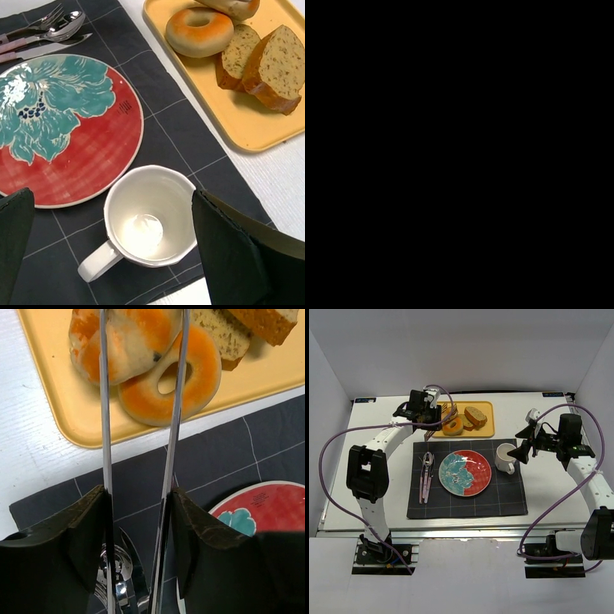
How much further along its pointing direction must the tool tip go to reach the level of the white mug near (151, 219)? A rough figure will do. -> 3 inches
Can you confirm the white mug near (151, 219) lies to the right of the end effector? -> Yes
